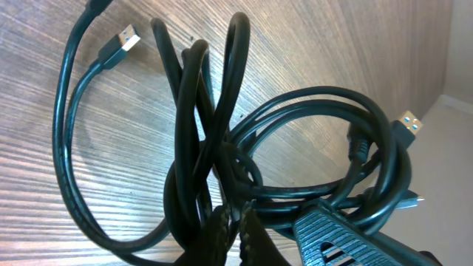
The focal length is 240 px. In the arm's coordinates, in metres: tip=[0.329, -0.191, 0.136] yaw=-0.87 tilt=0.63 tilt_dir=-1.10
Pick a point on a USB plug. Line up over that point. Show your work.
USB plug: pixel (112, 52)
Where the gripper would land: (130, 91)
Offset right in the picture ≈ -0.010 m
Offset up in the picture ≈ 0.038 m
Picture right, in the arm's axes = (cos(yaw), sin(yaw)) = (cos(-0.87), sin(-0.87)) = (0.645, -0.764)
Picture up, in the arm's axes = (-sin(yaw), cos(yaw)) = (0.764, 0.645)
Move = offset right × picture right + offset up × picture up = -0.010 × (0.645, -0.764) + 0.038 × (0.764, 0.645) = (0.023, 0.032) m
Goal = tip + move = (0.329, -0.191) + (0.023, 0.032) = (0.352, -0.159) m
Distance to move = √(0.023² + 0.032²) = 0.039 m
Lined up already (within 0.02 m)? 0.039 ≥ 0.02, so no
